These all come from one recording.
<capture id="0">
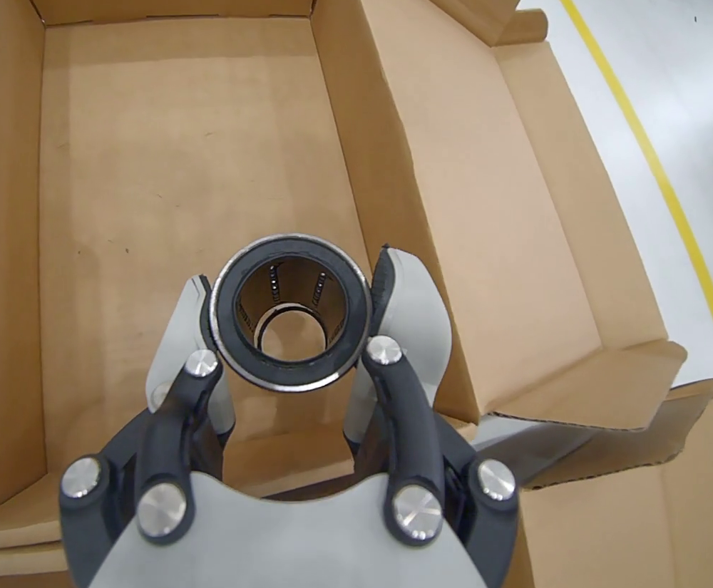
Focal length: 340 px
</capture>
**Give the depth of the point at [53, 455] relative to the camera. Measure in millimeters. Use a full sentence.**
The point at [53, 455] lies at roughly 158 millimeters from the camera.

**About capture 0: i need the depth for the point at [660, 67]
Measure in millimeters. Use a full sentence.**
In camera coordinates, the point at [660, 67] has a depth of 1688 millimeters.

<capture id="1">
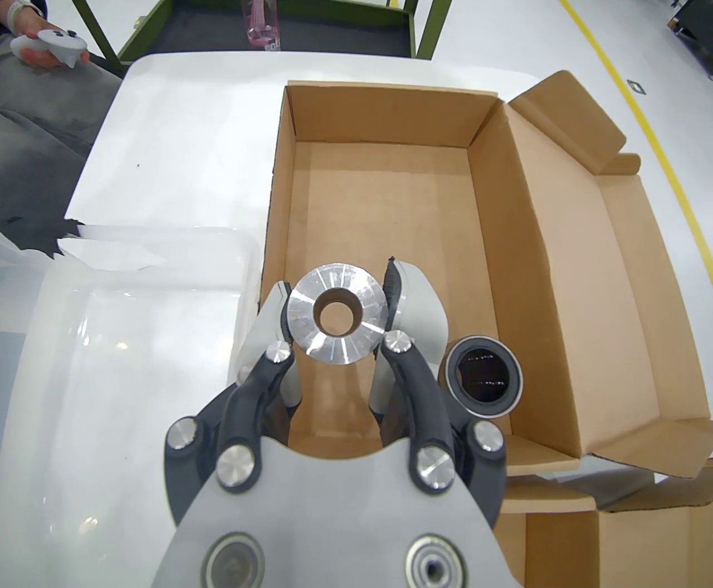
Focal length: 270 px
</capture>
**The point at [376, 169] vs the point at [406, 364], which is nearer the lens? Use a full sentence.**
The point at [376, 169] and the point at [406, 364] differ in depth, and the closer of them is the point at [406, 364].

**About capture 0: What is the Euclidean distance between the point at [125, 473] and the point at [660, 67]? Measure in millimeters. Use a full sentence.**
The direct distance between the point at [125, 473] and the point at [660, 67] works out to 2534 millimeters.

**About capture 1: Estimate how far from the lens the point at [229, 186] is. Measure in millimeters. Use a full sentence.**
The point at [229, 186] has a depth from the camera of 289 millimeters.

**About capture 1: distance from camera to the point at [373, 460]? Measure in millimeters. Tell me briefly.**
The camera depth at the point at [373, 460] is 59 millimeters.

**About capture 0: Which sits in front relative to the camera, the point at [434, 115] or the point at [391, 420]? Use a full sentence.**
In the depth comparison of the point at [434, 115] and the point at [391, 420], the closer one is the point at [391, 420].

